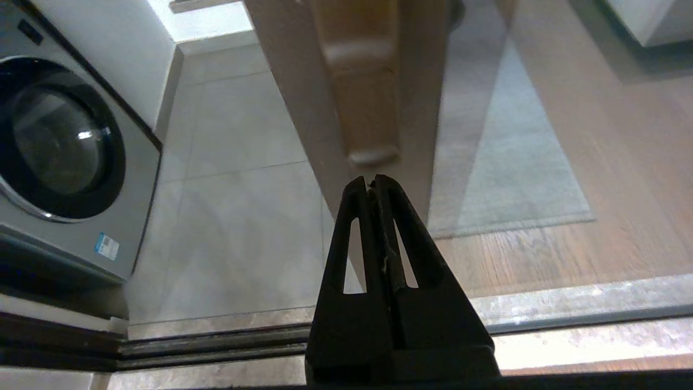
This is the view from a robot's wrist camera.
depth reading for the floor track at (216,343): 1.2 metres.
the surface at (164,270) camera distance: 1.4 metres.
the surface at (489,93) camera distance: 1.5 metres.
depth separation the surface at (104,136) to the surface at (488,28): 0.4 metres.
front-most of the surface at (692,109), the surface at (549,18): The surface at (692,109).
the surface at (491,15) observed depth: 1.7 metres.
